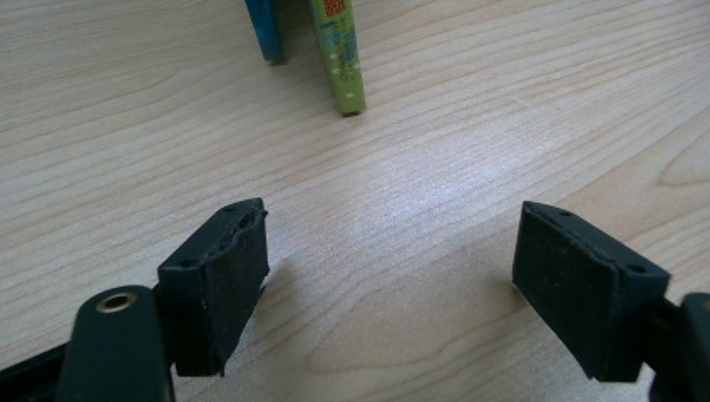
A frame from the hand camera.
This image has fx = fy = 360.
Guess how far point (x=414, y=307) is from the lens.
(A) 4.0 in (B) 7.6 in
(A) 4.0 in
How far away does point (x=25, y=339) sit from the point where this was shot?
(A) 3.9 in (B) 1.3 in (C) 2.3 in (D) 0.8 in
(A) 3.9 in
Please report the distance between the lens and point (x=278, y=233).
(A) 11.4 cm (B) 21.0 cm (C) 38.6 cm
(A) 11.4 cm
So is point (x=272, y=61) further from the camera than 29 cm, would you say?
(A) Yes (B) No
(B) No
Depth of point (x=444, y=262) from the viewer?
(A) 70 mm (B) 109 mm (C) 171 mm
(B) 109 mm
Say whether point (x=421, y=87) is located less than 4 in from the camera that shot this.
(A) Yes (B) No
(B) No
